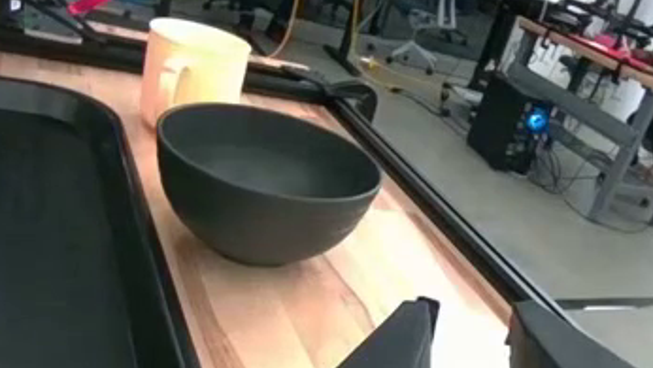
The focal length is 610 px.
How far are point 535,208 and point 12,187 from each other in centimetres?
278.8

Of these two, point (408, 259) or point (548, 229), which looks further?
point (548, 229)

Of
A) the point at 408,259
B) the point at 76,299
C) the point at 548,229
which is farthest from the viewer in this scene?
the point at 548,229

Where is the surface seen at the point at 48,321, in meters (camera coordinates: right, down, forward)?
(-0.134, 0.068, 0.318)

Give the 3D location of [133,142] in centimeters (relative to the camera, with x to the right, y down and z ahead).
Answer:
(-15.7, -3.3, 54.6)

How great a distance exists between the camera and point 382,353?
8.1cm

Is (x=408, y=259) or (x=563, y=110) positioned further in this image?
(x=563, y=110)

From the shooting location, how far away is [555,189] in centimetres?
327.3

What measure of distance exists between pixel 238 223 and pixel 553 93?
319.5 cm

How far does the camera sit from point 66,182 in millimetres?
447

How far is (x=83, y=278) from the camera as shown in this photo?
0.356 m

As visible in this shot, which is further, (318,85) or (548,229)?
(548,229)

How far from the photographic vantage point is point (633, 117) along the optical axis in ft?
9.590

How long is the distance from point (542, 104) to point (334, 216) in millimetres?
3167

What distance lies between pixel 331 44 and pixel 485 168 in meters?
1.916

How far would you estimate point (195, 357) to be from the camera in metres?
0.301

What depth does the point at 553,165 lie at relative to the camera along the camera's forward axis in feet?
11.075

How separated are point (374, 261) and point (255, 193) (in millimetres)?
133

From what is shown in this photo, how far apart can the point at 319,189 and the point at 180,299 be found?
0.503ft

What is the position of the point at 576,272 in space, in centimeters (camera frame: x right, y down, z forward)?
(102.9, 36.2, 238.8)

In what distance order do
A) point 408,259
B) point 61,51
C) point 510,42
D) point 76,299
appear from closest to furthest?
point 76,299
point 408,259
point 61,51
point 510,42

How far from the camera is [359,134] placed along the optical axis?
70.4 centimetres

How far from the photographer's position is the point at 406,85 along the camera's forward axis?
443.3 centimetres
